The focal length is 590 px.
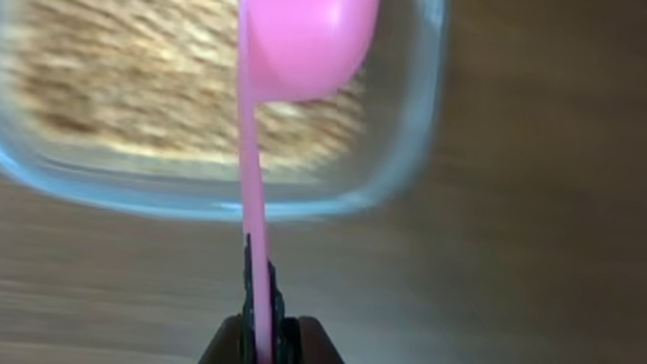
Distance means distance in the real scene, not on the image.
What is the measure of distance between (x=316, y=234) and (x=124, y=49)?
0.129 m

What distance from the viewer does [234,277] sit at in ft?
0.907

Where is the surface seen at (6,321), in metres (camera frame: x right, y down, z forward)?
(-0.131, 0.058, 0.238)

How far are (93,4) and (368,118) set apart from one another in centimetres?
11.4

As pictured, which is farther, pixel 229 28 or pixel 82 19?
pixel 229 28

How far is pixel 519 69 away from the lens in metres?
0.328

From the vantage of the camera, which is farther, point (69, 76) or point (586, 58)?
point (586, 58)

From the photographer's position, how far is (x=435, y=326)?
329 millimetres

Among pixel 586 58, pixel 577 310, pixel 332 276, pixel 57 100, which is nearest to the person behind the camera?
pixel 57 100

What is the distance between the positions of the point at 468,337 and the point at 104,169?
23.2cm

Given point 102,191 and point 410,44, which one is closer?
point 102,191

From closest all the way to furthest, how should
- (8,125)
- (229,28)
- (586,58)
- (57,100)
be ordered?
(8,125)
(57,100)
(229,28)
(586,58)

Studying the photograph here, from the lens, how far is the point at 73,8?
20.0 centimetres

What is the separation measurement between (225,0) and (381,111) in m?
0.075

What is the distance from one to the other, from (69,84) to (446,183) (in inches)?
7.77

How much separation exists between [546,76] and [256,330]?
29.7 centimetres

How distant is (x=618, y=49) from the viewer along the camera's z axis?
35.6cm

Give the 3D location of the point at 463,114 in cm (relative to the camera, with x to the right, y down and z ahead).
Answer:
(7.3, -3.6, 31.7)

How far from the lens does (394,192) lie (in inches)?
12.04

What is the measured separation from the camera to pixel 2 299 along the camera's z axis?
0.236 metres

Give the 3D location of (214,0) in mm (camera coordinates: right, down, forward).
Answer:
(-43, -71, 222)

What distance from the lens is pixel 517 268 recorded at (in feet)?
1.140

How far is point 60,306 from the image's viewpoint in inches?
9.68
